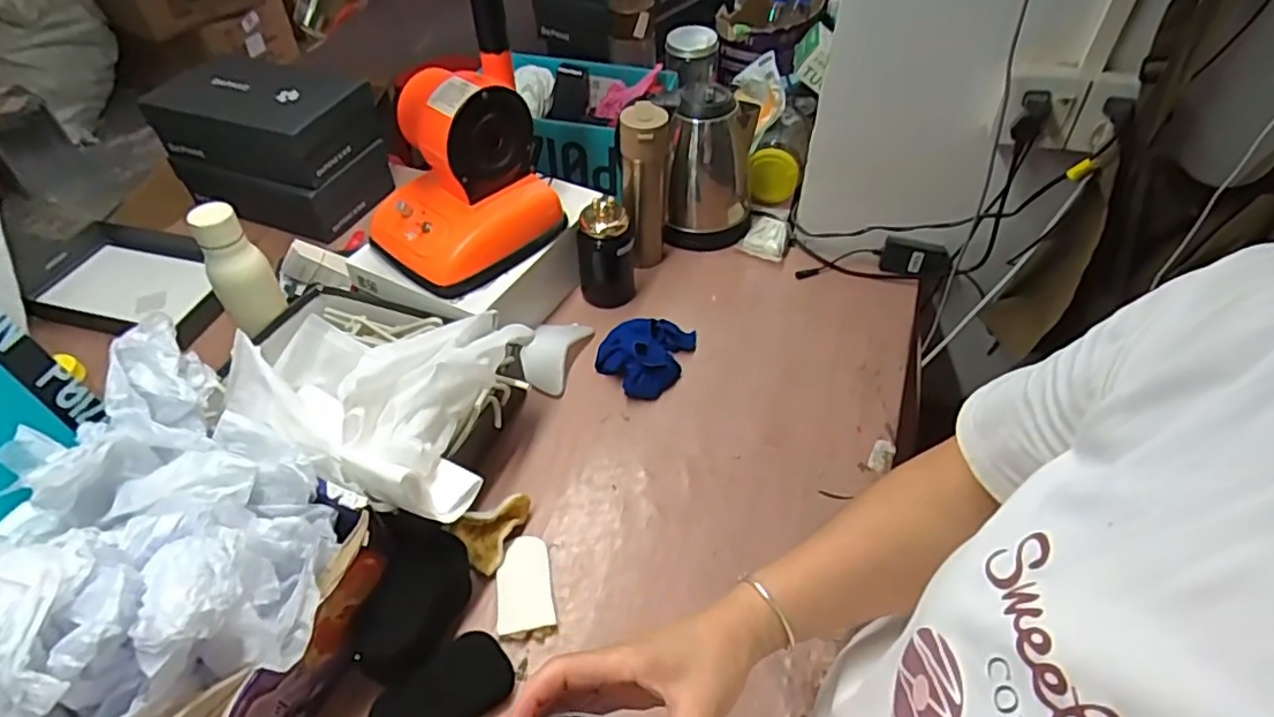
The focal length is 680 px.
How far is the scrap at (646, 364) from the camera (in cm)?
89.1
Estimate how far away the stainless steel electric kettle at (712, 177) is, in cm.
100.3
